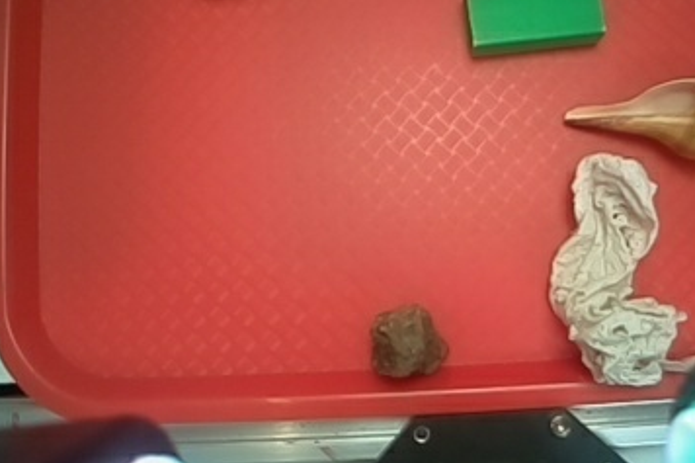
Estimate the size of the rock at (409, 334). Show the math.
Physical size ≈ 2.9 cm
Edges: (409, 305), (409, 376)
Apparent size = 376 − 305 = 71 px
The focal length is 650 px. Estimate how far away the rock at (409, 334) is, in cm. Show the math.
Distance = focal length × physical size ÷ apparent size = 650 × 2.9 ÷ 71 = 26.5 cm
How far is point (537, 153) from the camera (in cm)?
30.4
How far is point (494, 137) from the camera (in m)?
0.304
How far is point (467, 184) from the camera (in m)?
0.302
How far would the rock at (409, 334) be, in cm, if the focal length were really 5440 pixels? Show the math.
Distance = focal length × physical size ÷ apparent size = 5440 × 2.9 ÷ 71 = 222.2 cm
